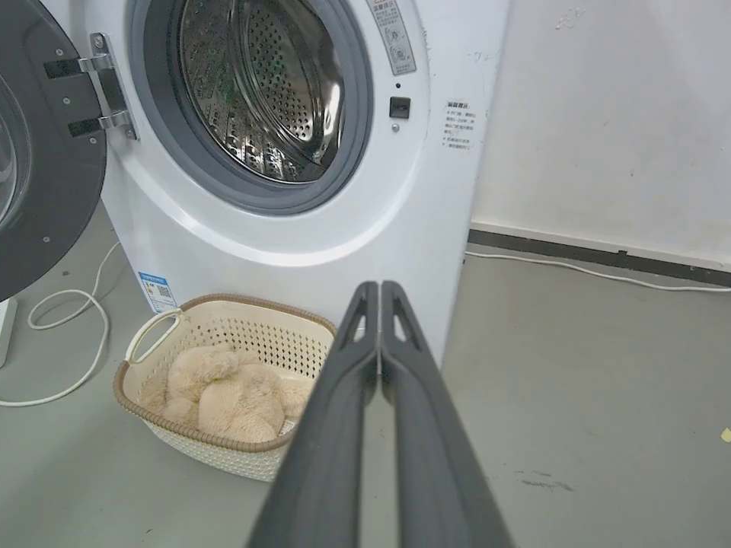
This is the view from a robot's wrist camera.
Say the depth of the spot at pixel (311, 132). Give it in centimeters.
roughly 84.8 cm
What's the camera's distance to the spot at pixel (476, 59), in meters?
roughly 0.344 m
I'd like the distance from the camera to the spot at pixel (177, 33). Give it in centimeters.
roughly 50.7 cm
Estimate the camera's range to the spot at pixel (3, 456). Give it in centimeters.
roughly 58.5 cm
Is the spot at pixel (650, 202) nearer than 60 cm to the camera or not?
no
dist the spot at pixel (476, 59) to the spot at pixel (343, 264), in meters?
roughly 0.304 m
